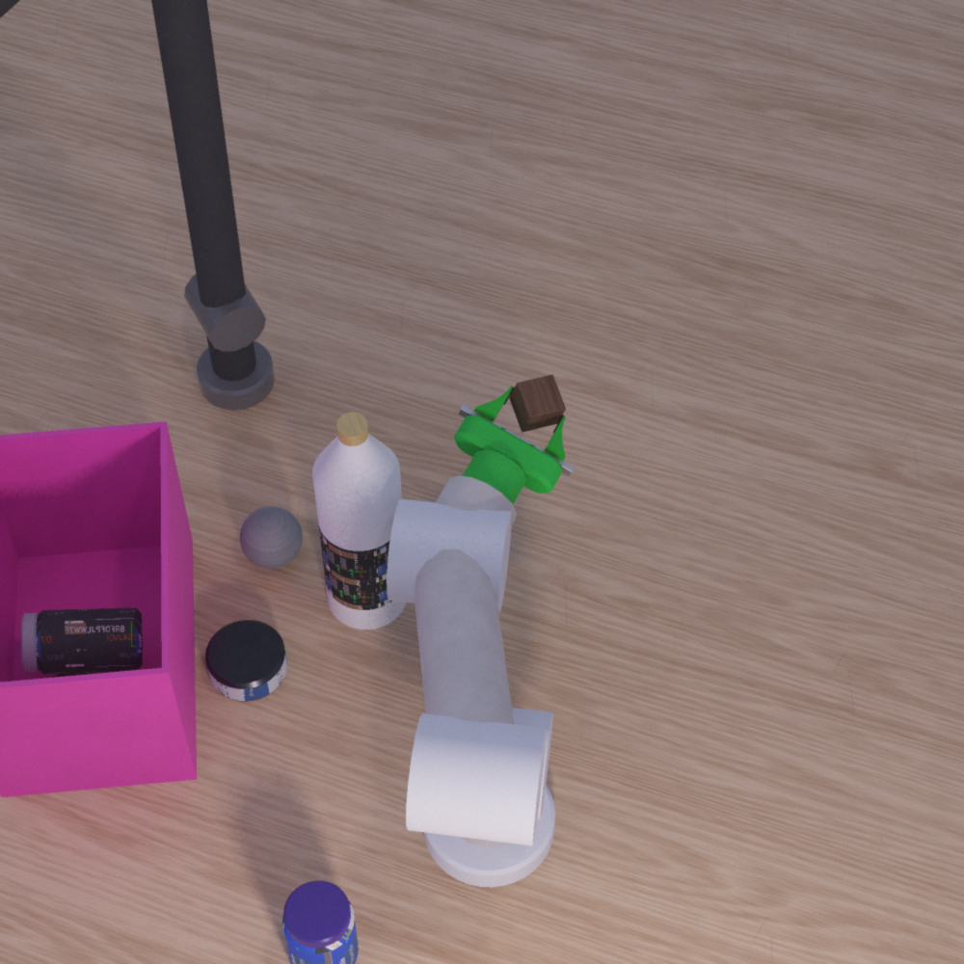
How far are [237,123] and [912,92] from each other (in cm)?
91.1

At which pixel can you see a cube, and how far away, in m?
(537,403), 1.925 m

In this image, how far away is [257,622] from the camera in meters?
2.02

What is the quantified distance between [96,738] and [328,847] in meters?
0.26

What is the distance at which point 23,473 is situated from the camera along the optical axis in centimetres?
198.5

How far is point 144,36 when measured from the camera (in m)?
2.62

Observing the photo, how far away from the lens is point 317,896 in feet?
5.80

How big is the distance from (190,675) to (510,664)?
34.1 cm

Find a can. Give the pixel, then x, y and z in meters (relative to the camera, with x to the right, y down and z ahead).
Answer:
(246, 660), at (-0.249, 0.189, 1.995)

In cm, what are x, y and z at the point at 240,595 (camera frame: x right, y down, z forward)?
(-26.7, 12.5, 208.4)

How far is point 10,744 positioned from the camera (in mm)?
1853

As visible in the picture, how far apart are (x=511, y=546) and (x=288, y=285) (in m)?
0.48

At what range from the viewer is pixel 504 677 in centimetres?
171.7

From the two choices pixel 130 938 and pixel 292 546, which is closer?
pixel 130 938

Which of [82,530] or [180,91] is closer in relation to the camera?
[180,91]

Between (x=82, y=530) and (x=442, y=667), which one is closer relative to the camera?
(x=442, y=667)

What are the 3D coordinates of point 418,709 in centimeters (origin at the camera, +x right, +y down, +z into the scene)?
(-6.7, 24.1, 200.2)

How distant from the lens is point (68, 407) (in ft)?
7.34

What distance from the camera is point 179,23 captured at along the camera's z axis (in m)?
1.78
